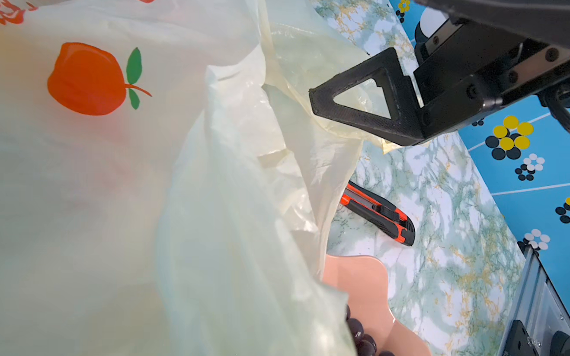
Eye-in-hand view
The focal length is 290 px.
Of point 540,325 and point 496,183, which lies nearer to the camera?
Point 540,325 is in front.
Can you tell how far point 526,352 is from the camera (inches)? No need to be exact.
Somewhere near 19 inches.
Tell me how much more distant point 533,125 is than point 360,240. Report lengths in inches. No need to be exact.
Roughly 7 inches farther from the camera.
